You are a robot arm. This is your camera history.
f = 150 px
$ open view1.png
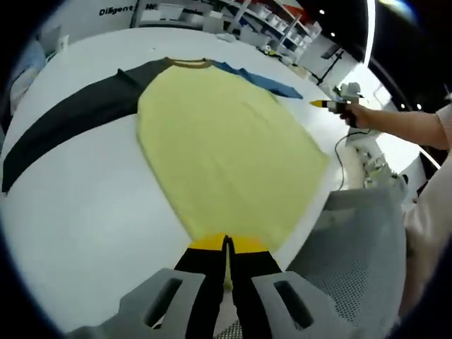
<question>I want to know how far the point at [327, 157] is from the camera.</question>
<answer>344mm.</answer>
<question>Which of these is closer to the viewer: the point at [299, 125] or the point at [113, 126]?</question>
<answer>The point at [113, 126] is closer to the camera.</answer>
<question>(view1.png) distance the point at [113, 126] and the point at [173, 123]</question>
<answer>They're about 87mm apart.</answer>
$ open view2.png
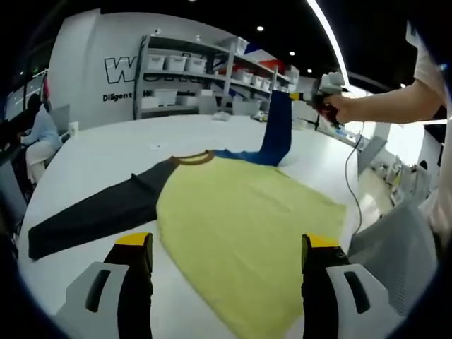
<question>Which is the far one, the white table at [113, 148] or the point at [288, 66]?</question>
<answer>That would be the point at [288, 66].</answer>
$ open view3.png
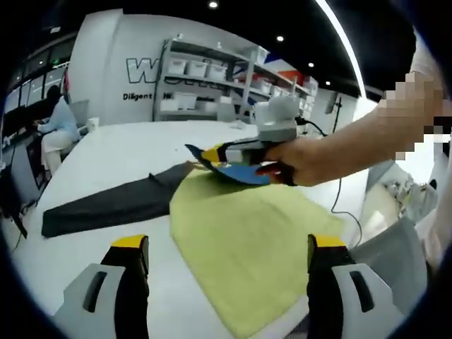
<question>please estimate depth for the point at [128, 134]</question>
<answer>About 626mm from the camera.</answer>
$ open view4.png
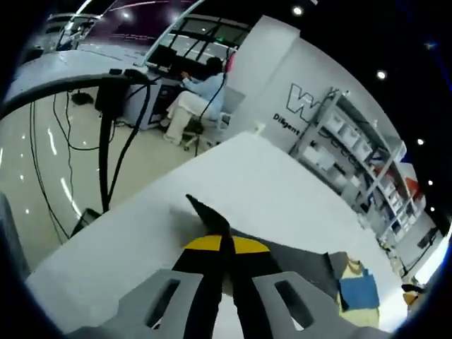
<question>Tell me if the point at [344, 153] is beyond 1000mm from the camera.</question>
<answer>Yes</answer>
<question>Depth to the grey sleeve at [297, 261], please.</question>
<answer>I'd say 207mm.</answer>
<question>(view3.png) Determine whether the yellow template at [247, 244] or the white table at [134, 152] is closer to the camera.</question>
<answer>The yellow template is closer.</answer>
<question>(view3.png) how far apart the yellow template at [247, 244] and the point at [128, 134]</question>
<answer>About 736mm, straight-line.</answer>
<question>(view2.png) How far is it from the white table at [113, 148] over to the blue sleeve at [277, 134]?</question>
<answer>approx 578mm</answer>
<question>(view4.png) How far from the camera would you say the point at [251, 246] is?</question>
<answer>The camera is 91mm from the point at [251, 246].</answer>
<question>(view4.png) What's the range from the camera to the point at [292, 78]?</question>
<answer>Depth: 2015mm.</answer>
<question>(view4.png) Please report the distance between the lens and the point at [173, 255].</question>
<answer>Approximately 138mm.</answer>
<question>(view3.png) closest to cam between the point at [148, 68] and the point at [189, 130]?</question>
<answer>Looks like the point at [189, 130].</answer>
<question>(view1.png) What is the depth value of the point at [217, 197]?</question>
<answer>161mm from the camera.</answer>
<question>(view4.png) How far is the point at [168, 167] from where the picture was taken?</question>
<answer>Roughly 1457mm.</answer>
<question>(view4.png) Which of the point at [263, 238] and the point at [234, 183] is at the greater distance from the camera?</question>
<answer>The point at [234, 183], by depth.</answer>
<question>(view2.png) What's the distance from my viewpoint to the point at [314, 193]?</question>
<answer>Looks like 351mm.</answer>
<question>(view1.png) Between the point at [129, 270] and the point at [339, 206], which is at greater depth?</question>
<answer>Looks like the point at [339, 206].</answer>
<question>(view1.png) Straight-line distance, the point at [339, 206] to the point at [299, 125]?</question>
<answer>My estimate is 235mm.</answer>
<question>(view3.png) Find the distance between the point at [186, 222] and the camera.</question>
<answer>Estimated at 248mm.</answer>
